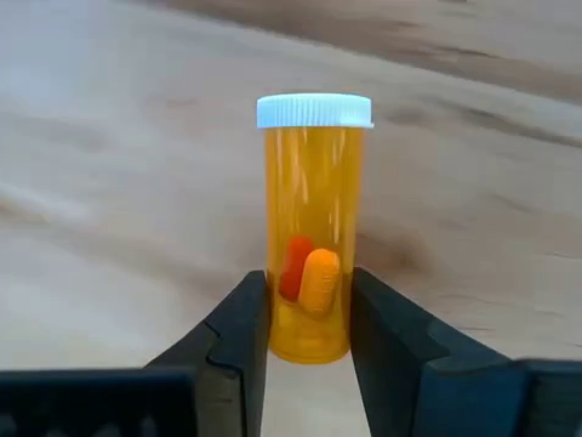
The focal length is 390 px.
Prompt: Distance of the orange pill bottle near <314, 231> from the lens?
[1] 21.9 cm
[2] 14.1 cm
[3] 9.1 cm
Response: 3

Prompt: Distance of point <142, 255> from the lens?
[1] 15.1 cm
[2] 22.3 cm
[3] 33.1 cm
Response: 1

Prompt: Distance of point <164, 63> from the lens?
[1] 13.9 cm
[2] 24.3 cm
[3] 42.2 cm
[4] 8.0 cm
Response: 1

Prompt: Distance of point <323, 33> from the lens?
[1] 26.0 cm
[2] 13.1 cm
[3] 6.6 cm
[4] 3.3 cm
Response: 2

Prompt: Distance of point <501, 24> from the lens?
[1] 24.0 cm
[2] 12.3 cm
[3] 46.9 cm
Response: 2

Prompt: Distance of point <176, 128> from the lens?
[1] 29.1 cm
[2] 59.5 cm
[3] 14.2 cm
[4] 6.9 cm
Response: 3

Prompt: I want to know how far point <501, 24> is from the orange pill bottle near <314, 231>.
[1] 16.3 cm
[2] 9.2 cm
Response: 2

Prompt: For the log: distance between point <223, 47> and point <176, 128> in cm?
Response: 3.3 cm

